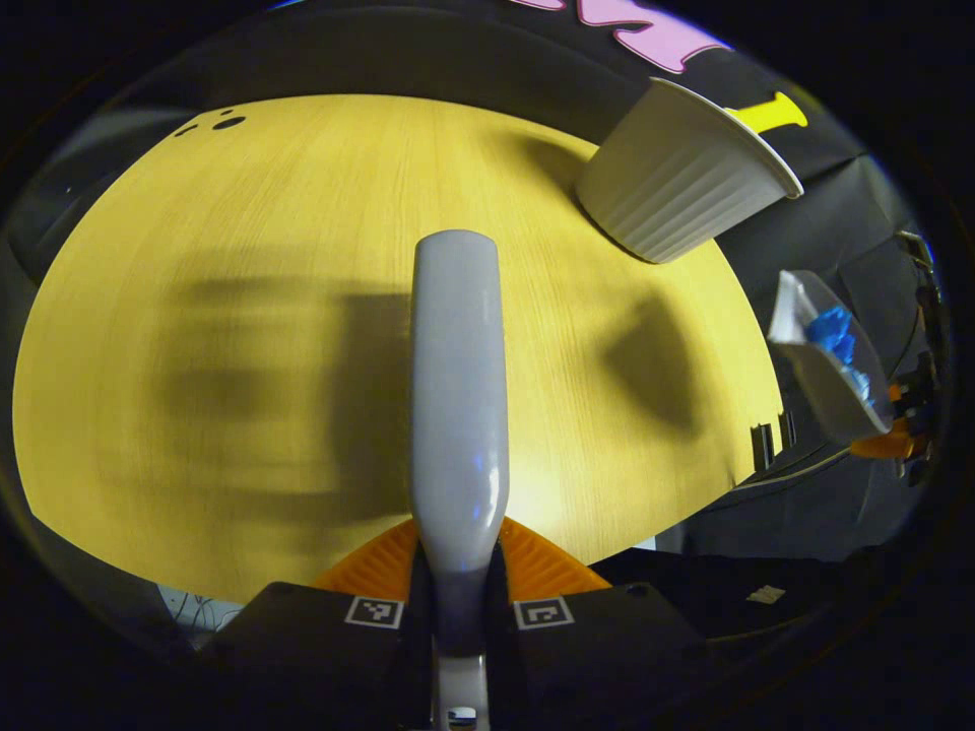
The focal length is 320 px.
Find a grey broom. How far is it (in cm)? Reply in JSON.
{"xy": [460, 396], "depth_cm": 11.1}
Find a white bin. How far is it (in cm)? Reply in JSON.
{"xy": [674, 193], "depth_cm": 21.6}
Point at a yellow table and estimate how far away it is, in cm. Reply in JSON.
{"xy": [239, 203], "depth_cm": 19.2}
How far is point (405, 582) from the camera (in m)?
0.083
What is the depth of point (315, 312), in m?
0.188
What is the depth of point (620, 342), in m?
0.258
